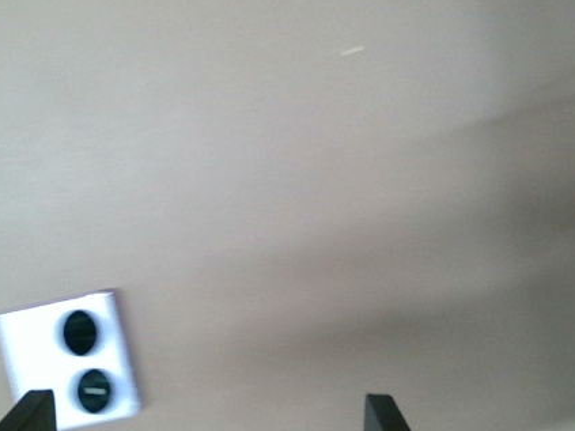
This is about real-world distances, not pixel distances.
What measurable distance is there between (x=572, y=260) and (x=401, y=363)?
0.444 ft

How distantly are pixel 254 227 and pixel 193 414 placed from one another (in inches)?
5.36

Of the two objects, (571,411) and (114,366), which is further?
(571,411)

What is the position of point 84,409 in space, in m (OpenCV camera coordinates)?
(-0.139, 0.133, 0.350)

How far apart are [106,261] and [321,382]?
0.554ft

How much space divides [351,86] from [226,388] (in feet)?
0.73

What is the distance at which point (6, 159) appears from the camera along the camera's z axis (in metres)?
0.34

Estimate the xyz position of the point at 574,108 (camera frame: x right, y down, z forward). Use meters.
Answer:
(0.191, -0.072, 0.363)

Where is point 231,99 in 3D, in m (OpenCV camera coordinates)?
(-0.038, -0.077, 0.349)

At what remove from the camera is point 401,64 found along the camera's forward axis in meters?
0.35

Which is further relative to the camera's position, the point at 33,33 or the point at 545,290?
the point at 545,290

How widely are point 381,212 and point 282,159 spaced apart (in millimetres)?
76

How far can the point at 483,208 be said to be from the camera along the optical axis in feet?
1.19

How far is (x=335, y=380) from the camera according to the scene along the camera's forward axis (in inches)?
14.34

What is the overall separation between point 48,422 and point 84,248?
0.728ft

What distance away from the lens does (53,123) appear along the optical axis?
13.47 inches

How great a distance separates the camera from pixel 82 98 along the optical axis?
34.2 centimetres

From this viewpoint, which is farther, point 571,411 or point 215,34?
point 571,411

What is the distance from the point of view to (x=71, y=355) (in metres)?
0.35

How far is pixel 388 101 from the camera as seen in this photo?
0.35m

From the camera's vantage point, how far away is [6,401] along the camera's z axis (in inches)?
13.82
